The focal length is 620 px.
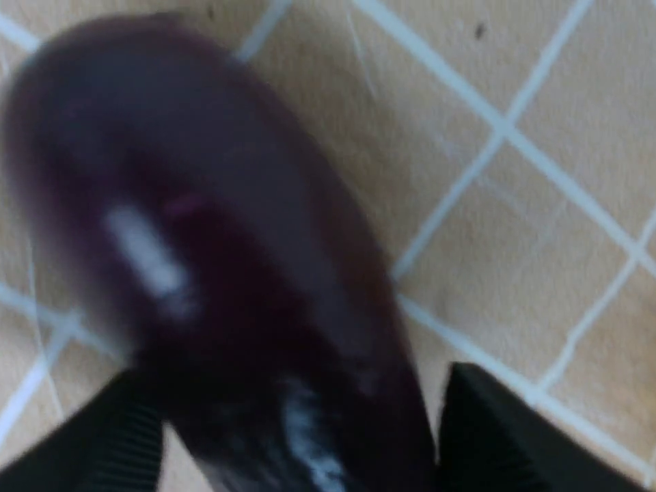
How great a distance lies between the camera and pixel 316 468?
3.75 inches

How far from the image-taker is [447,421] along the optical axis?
11.4cm

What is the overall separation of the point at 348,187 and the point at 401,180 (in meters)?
0.012

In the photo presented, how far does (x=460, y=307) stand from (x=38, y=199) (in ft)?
0.301

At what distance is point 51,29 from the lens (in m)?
0.101

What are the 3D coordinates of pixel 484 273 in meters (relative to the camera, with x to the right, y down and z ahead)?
(0.035, 0.006, 0.140)

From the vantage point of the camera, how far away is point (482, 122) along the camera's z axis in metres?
0.130

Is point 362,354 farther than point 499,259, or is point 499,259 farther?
point 499,259

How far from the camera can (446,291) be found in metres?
0.138

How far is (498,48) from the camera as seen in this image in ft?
0.417

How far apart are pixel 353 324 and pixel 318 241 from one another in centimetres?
1.4

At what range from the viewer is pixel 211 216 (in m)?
0.083

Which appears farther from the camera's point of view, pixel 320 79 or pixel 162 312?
pixel 320 79

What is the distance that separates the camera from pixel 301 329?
90mm

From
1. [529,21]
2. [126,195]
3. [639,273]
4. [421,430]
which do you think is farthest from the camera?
[639,273]

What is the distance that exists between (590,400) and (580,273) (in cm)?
3.5

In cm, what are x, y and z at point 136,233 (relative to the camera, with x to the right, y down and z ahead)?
(-2.6, -0.2, 8.2)

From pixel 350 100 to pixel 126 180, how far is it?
54mm

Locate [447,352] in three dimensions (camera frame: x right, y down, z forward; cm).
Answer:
(2.7, 2.4, 14.2)

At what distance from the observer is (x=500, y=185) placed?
0.444 feet

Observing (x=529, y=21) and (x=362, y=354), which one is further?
(x=529, y=21)

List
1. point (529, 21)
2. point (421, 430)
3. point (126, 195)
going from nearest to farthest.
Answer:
point (126, 195)
point (421, 430)
point (529, 21)

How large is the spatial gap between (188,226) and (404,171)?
2.28 inches
